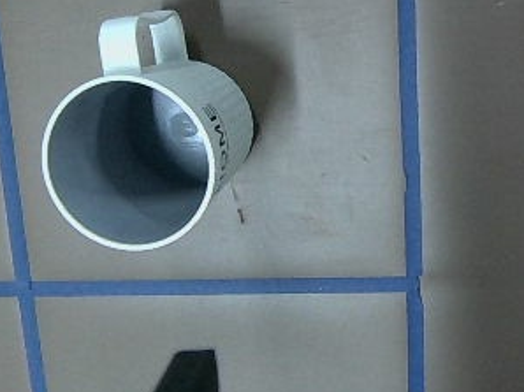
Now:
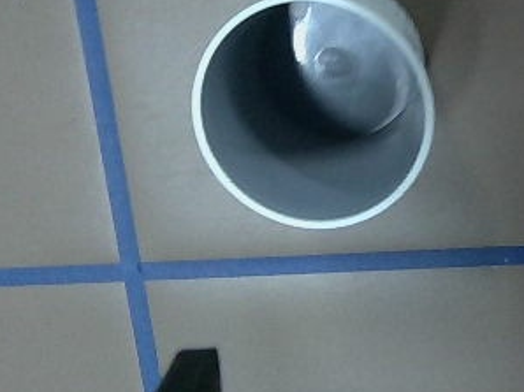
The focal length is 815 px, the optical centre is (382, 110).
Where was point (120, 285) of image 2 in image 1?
[14, 299]
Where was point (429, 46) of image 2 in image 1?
[259, 114]
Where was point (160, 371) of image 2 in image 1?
[44, 372]
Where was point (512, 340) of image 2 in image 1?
[328, 356]
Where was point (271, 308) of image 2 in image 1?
[134, 322]
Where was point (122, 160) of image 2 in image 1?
[19, 195]
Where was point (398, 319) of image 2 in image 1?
[236, 335]
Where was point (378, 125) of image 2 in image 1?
hidden
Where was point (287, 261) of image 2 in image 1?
[148, 283]
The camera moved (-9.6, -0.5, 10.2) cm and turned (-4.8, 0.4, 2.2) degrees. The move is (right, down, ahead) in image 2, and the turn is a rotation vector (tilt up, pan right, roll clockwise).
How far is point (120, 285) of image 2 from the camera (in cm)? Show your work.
Match in image 1: (14, 299)
Lens distortion: small
Without the rotation = (14, 299) rotated by (4.8, -0.4, -2.2) degrees = (19, 243)
Shift in x = 19 - 120 = -101 px
Pixels from centre = 19 - 382 = -363 px
Depth = (focal length * move right - pixels from centre * move ahead) / shift = (815 * (-9.6) - (-363) * 10.2) / (-101) = (-7824 - (-3702.6)) / (-101) = -4121.4 / (-101) = 40.8 cm
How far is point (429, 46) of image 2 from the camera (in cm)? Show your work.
Match in image 1: (259, 114)
Lens distortion: small
Without the rotation = (259, 114) rotated by (4.8, -0.4, -2.2) degrees = (252, 50)
Shift in x = 252 - 429 = -177 px
Pixels from centre = 252 - 382 = -130 px
Depth = (focal length * move right - pixels from centre * move ahead) / shift = (815 * (-9.6) - (-130) * 10.2) / (-177) = (-7824 - (-1326)) / (-177) = -6498 / (-177) = 36.7 cm
